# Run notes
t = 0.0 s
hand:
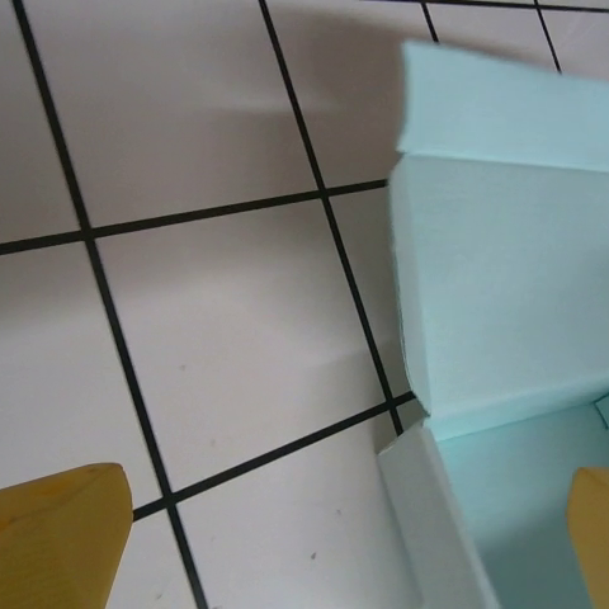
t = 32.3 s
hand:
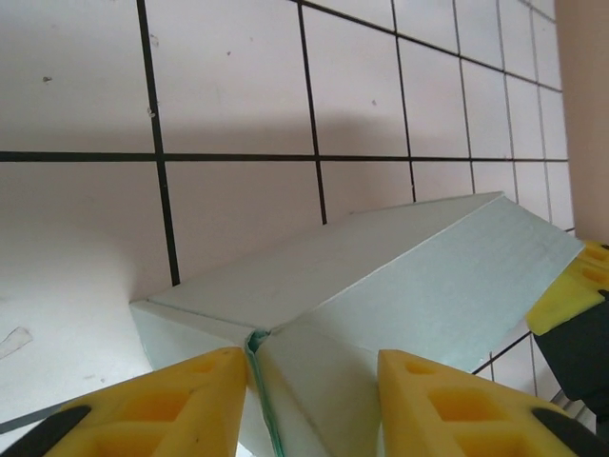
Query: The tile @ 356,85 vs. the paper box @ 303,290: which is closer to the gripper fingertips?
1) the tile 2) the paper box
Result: 2)
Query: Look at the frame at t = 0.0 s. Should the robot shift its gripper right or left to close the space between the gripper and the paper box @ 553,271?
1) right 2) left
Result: 1)
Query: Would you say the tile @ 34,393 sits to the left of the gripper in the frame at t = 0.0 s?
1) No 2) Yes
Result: 2)
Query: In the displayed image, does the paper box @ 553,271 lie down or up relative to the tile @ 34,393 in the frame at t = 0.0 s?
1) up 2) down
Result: 1)
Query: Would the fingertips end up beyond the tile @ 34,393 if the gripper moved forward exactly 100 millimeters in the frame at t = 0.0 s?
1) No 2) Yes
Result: 2)
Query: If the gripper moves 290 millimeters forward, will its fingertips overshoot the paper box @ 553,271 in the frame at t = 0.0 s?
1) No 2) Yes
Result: 2)
